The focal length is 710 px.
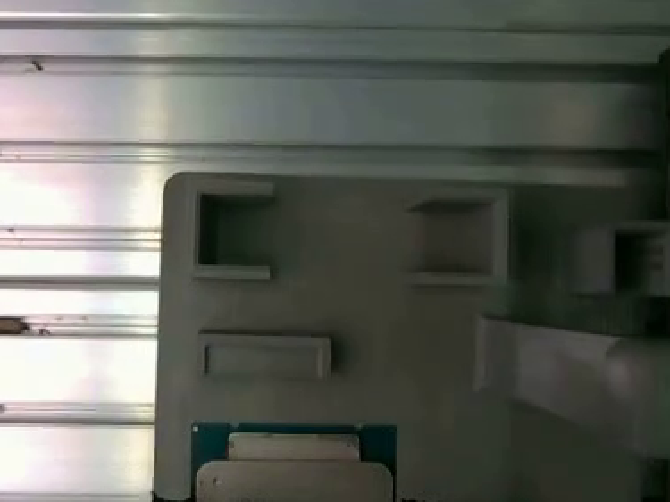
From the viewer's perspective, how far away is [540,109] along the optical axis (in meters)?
0.337

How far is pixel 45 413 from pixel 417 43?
239mm

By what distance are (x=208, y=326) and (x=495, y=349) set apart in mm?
123

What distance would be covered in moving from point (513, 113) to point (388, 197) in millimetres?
71

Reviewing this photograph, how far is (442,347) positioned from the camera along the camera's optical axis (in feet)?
1.052

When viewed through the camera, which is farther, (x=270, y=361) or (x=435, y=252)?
(x=435, y=252)

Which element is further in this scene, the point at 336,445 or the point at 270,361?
the point at 270,361

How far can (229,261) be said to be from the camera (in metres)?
0.310

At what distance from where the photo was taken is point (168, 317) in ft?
1.004

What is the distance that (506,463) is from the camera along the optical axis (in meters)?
0.323

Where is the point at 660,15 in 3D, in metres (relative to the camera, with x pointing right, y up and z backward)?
(0.149, 0.109, -0.346)

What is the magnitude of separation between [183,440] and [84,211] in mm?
111

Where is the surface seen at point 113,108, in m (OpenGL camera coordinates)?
(-0.100, 0.065, -0.313)

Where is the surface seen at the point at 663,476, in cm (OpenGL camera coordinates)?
(14.5, -10.0, -33.0)

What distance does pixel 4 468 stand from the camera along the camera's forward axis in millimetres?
301

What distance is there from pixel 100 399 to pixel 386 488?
0.632 ft

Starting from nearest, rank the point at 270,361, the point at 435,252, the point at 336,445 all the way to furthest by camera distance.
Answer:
the point at 336,445 < the point at 270,361 < the point at 435,252

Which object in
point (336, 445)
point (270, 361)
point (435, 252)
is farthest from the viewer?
point (435, 252)

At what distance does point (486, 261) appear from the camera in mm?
295

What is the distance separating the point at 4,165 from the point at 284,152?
128mm

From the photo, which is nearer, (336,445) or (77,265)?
(336,445)

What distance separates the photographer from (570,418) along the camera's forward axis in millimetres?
236

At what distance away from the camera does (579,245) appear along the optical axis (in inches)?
12.21
